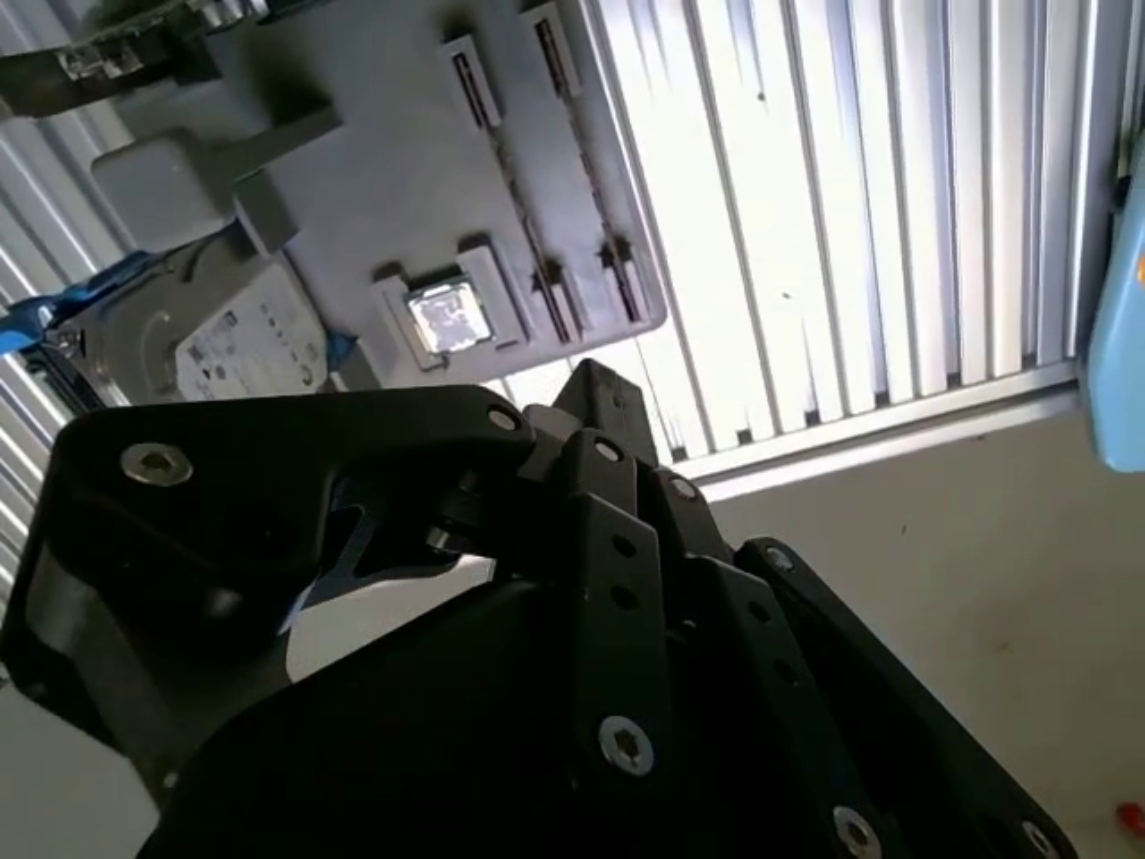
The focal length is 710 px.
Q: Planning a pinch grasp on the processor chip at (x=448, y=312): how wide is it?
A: 0.036 metres
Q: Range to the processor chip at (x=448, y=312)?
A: 0.355 metres
